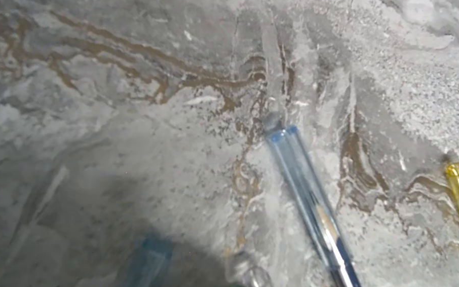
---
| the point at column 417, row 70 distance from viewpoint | 152 mm. |
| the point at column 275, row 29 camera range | 122 mm. |
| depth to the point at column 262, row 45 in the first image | 118 mm. |
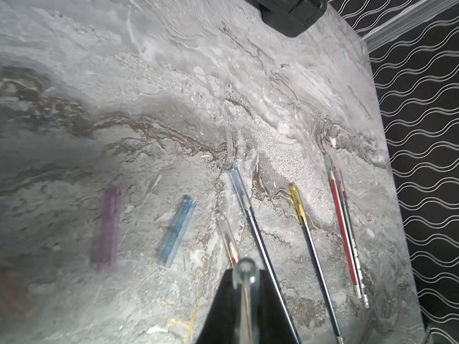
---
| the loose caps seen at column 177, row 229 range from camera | 163 mm. |
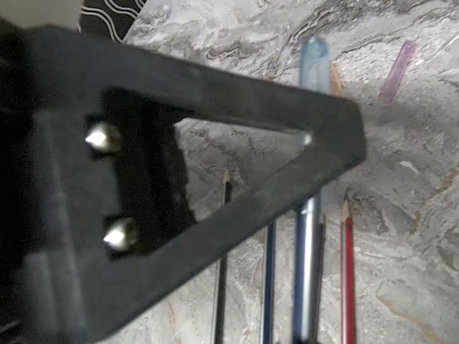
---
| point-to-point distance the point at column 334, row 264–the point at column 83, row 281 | 165 mm. |
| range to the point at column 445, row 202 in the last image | 175 mm. |
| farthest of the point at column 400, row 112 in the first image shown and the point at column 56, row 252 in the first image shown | The point at column 400, row 112 in the first image shown. |
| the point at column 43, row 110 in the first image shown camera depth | 87 mm. |
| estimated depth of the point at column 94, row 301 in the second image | 130 mm. |
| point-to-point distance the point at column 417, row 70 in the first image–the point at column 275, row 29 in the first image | 76 mm. |
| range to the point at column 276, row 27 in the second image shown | 280 mm. |
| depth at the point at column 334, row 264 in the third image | 205 mm. |
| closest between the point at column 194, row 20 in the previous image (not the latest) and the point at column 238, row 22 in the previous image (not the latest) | The point at column 194, row 20 in the previous image (not the latest). |
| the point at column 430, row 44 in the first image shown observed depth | 159 mm. |
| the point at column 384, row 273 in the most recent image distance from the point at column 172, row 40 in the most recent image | 412 mm. |
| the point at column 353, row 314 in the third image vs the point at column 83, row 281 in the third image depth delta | 110 mm. |
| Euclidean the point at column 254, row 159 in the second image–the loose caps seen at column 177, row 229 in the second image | 103 mm. |
